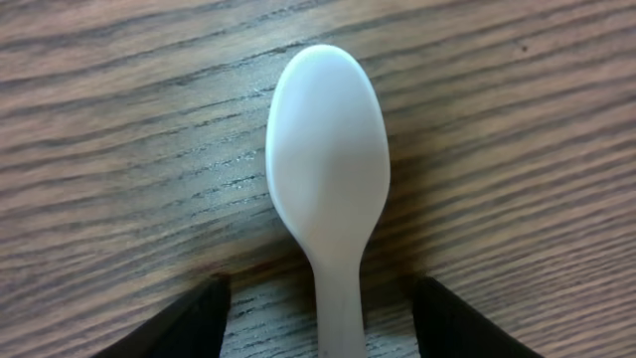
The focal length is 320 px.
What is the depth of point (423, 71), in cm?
9.0
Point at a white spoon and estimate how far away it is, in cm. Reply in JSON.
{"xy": [325, 148], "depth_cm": 8.5}
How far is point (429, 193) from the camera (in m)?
0.095
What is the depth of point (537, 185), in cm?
9.6
